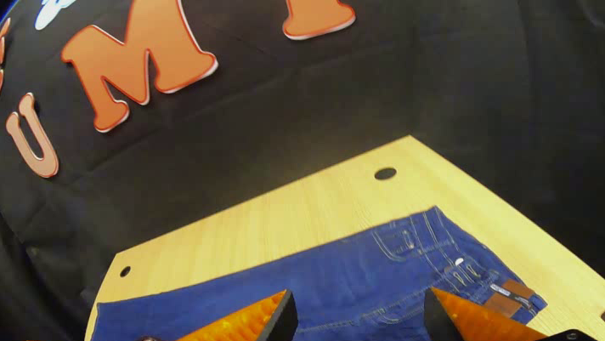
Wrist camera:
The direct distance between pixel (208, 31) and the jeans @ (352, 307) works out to 617 mm.
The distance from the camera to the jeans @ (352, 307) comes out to 338 mm.
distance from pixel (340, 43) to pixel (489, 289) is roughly 600 mm
